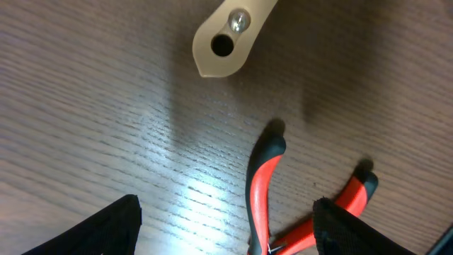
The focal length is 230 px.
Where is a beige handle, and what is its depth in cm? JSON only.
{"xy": [216, 66], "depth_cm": 10.4}
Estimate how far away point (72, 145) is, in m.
0.132
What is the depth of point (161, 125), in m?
0.129
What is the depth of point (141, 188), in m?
0.140
